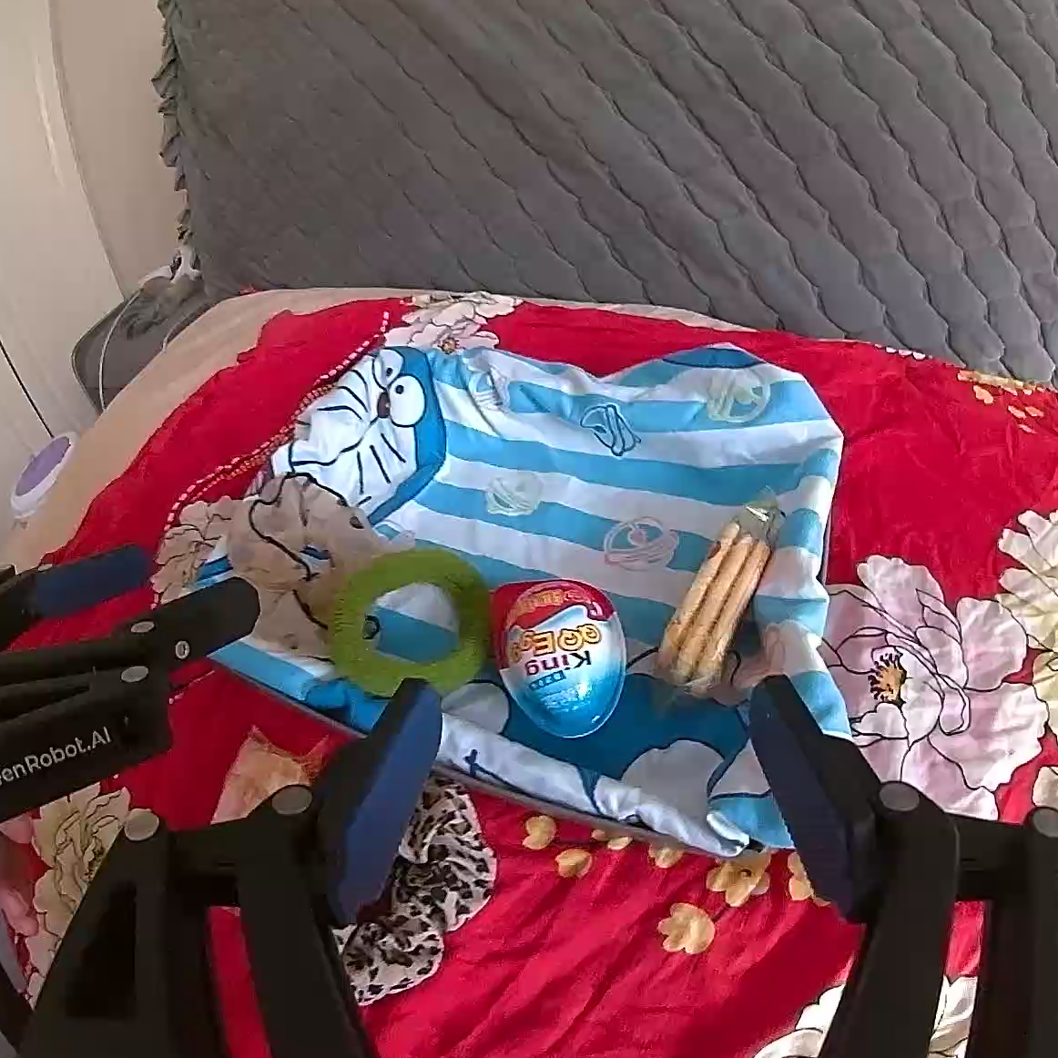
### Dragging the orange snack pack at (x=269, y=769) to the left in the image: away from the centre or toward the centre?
away from the centre

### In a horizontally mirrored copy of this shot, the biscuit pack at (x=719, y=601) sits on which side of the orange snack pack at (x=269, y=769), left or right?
left

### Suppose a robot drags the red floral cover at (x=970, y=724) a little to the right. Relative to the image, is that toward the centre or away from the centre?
away from the centre

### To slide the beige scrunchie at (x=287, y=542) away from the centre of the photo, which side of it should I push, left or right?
right

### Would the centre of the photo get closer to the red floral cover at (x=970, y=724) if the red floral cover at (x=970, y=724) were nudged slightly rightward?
no

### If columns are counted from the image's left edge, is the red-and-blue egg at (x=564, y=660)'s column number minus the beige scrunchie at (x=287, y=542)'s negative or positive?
positive

